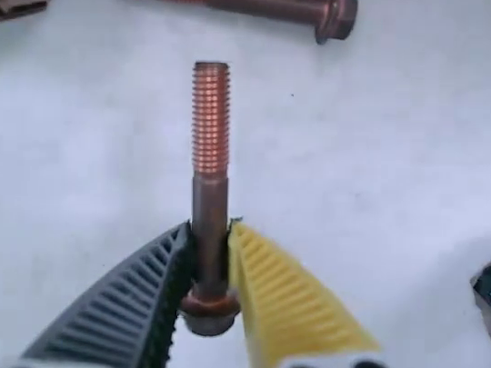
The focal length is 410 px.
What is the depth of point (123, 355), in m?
0.082
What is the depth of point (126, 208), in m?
0.180
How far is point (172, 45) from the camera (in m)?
0.154
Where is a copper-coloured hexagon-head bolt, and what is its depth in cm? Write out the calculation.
Pixel: (209, 307)
Endpoints: (210, 63), (210, 335)
Apparent size = 335 - 63 = 272 px
Actual size ≈ 8.4 cm
Distance from the camera = focal length * actual size / apparent size = 410 * 8.4 / 272 = 12.7 cm
